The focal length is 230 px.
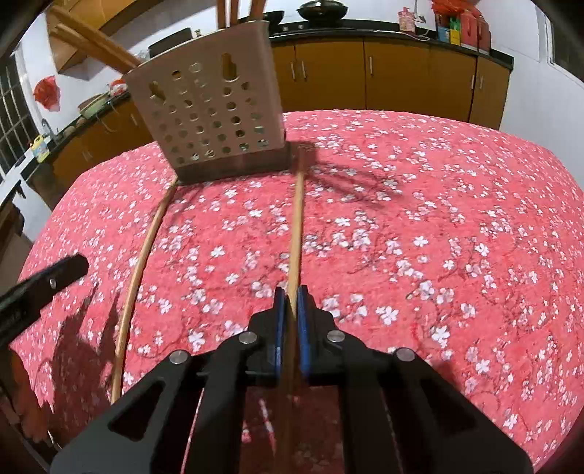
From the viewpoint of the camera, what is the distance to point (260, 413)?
0.294ft

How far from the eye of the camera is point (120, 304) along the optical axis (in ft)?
0.464

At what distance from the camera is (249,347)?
7.3 cm

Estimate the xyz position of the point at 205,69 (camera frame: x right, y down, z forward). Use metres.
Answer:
(-0.067, -0.130, 0.130)

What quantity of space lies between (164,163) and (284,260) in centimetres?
25.3

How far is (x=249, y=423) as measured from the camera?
0.086 metres

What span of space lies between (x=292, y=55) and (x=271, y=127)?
1.146m

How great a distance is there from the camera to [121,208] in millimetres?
230

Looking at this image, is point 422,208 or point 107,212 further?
point 107,212

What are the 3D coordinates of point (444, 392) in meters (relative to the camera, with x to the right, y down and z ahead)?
(0.047, 0.048, 0.044)

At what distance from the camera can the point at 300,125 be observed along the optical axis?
0.892ft

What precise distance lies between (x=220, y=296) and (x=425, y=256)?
0.138 meters

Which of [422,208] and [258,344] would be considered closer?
[258,344]

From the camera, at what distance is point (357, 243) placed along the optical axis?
5.82 inches

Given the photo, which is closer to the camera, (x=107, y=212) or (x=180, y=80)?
(x=180, y=80)

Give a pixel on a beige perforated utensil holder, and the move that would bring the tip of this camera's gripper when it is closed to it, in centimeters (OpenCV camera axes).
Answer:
[211,116], offset (-7.0, -14.1, 3.8)

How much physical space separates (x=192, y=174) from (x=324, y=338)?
0.211 m

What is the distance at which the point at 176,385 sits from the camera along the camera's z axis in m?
0.052
